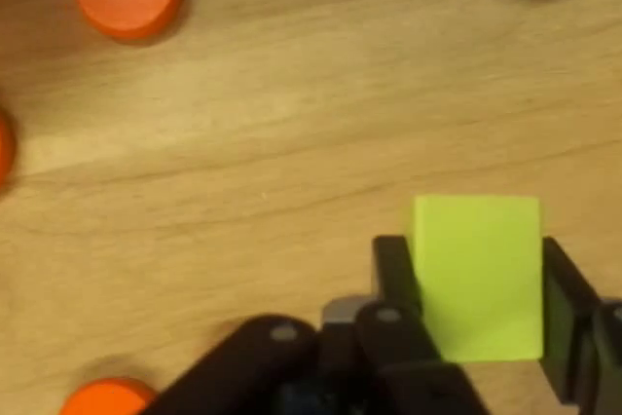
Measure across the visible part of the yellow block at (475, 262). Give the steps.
True span: about 3.5 cm
Edges: (475, 194), (476, 361)
Apparent span = sqrt((476 - 475)^2 + (361 - 194)^2) = 167 px
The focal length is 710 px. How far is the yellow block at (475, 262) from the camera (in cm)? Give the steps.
Distance = focal length * true span / apparent span = 710 * 3.5 / 167 = 14.9 cm
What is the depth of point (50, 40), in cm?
25.2
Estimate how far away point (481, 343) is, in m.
0.150
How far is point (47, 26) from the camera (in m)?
0.252
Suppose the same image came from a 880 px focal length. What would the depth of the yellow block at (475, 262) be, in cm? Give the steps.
Distance = focal length * true span / apparent span = 880 * 3.5 / 167 = 18.4 cm
